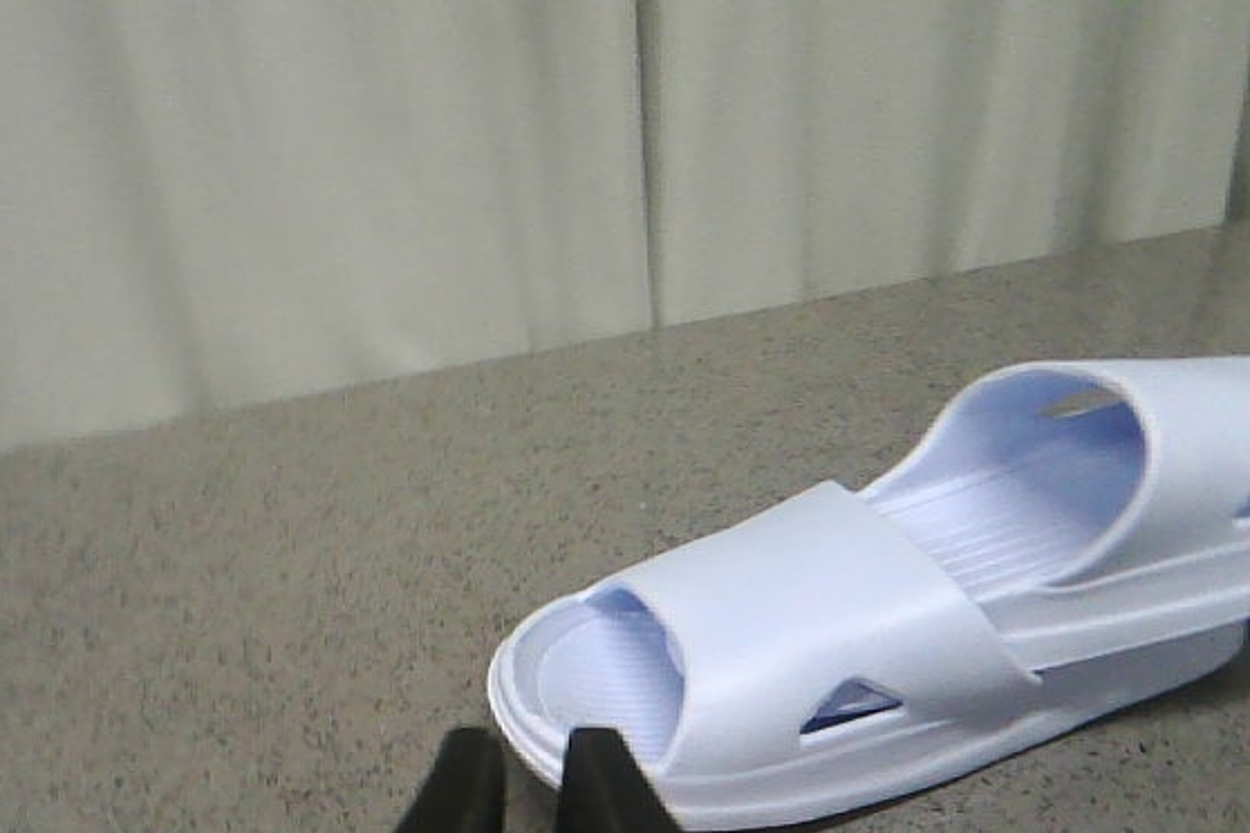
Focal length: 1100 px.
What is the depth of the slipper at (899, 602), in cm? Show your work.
True size ≈ 8.3 cm
Endpoints: (853, 492), (968, 769)
Size in the image = √((968 − 853)² + (769 − 492)²) = 300 px
Depth = focal length × true size ÷ size in the image = 1100 × 8.3 ÷ 300 = 30.4 cm
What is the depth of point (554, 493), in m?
0.467
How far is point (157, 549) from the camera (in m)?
0.452
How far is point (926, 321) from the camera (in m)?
0.604
